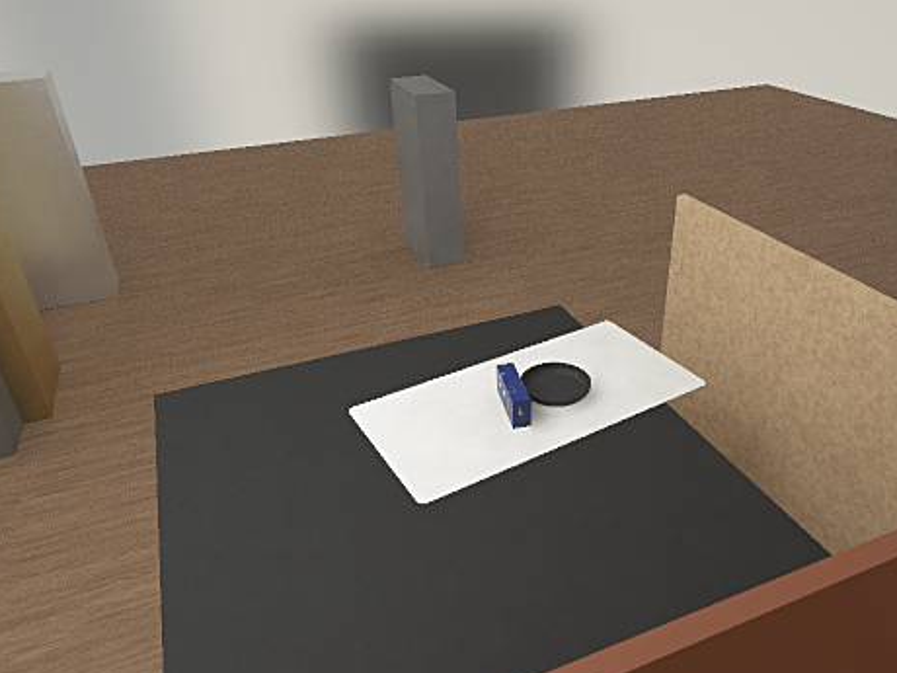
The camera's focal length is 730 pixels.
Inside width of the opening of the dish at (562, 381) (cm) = 11.7
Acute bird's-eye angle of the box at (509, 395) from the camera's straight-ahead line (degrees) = 8
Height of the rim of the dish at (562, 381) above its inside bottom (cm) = 1.7
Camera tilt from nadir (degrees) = 60
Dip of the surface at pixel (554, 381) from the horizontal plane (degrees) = 2
